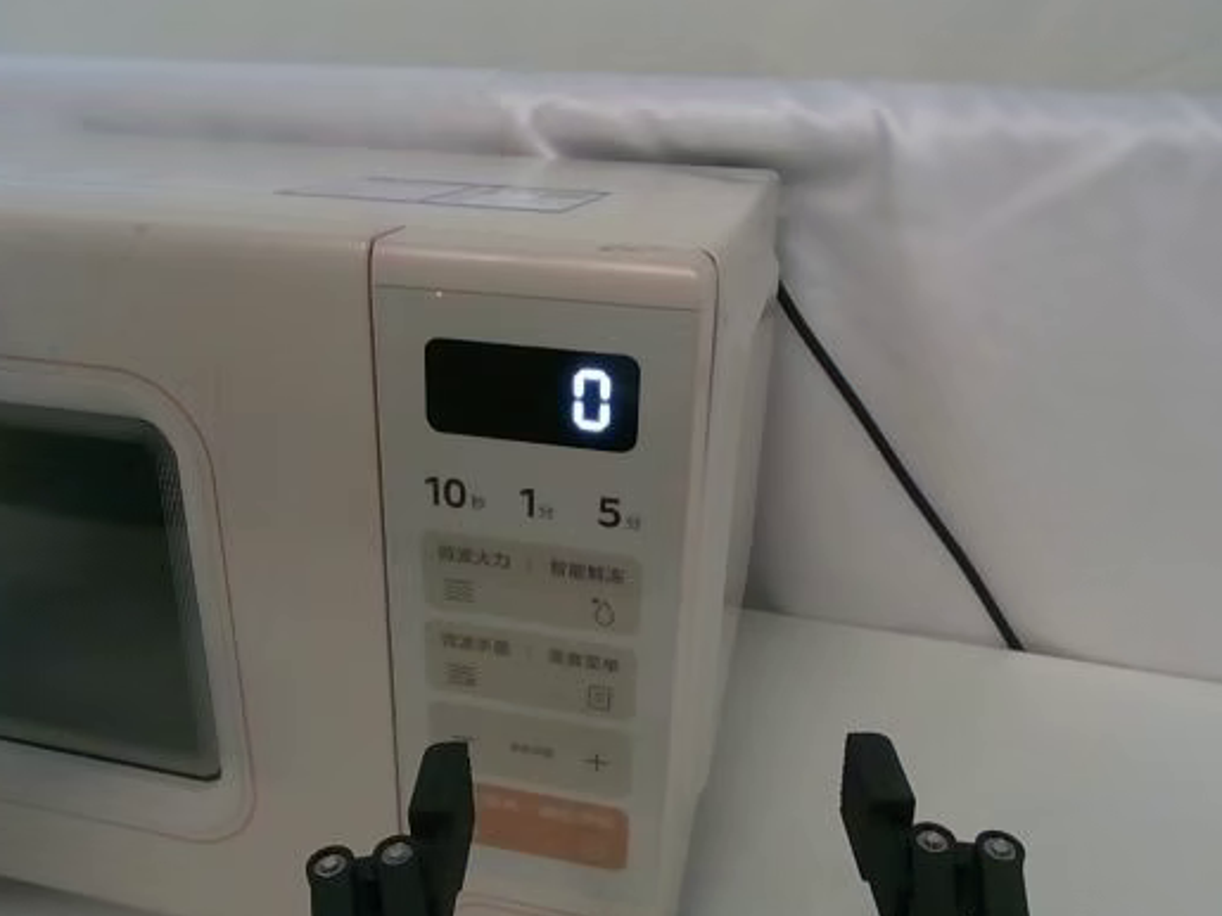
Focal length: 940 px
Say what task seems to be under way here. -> The gripper seems to be approaching the microwave's control panel, perhaps to press a button.
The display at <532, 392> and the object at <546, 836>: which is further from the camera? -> object at <546, 836>
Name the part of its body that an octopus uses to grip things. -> An octopus grips things with the suckers on its arms.
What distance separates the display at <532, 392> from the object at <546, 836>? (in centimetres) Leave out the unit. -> 13.2
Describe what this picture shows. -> A dark two-fingered gripper is held open in front of a light-coloured microwave with a control panel, standing on a white surface with white fabric and a black cord behind it.
